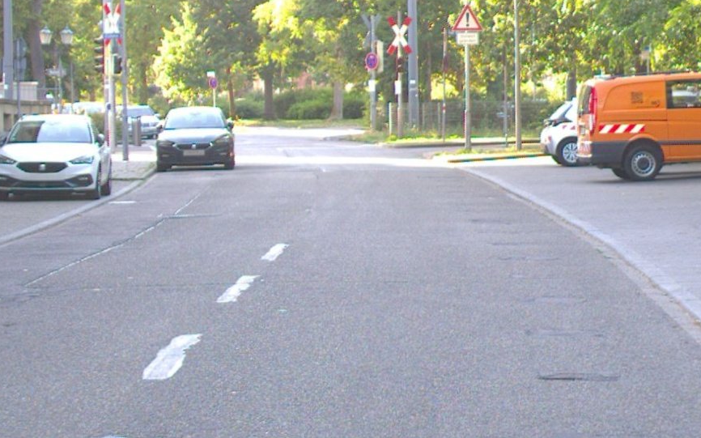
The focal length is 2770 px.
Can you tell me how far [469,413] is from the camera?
46.5 feet

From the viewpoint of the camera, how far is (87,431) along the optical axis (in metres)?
13.5

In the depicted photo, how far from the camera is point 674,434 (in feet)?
43.5

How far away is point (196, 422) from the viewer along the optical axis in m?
13.7

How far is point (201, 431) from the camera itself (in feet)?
44.0

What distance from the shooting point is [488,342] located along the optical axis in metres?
18.0

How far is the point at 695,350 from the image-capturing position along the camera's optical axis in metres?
17.8

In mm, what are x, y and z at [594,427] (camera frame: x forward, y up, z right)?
(13479, -1006, 1184)

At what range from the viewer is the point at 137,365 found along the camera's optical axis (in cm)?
1689

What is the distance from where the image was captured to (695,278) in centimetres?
2463
